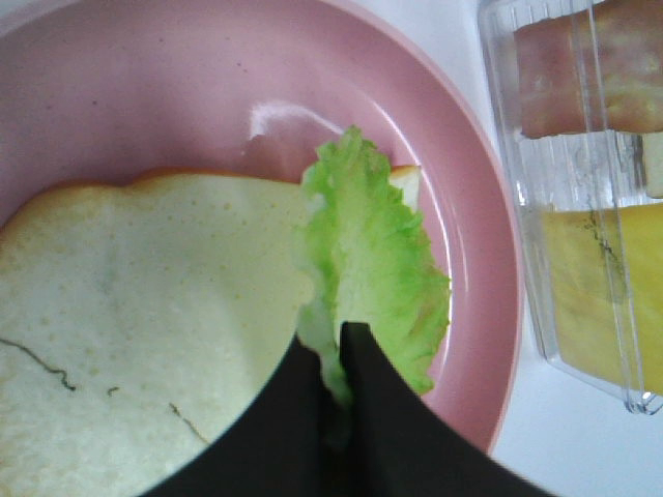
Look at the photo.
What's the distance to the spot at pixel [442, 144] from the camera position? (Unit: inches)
Around 7.3 inches.

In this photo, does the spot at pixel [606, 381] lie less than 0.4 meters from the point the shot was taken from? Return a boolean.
true

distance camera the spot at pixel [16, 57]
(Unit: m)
It's roughly 0.115 meters from the lens.

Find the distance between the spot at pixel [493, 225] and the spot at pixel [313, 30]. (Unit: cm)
Roughly 9.8 centimeters.

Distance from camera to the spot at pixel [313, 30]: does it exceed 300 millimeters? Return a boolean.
false

